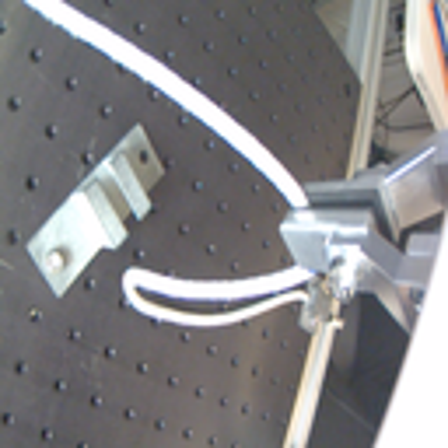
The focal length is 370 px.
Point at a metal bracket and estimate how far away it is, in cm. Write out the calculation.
Pixel: (92, 218)
Endpoints: (44, 274), (154, 156)
Size in pixels = sqrt((154 - 44)**2 + (274 - 156)**2) = 161 px
Real size ~ 8.8 cm
Distance = focal length * real size / size in pixels = 370 * 8.8 / 161 = 20.2 cm
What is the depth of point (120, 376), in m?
0.223
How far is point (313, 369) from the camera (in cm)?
34.5
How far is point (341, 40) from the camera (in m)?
0.509
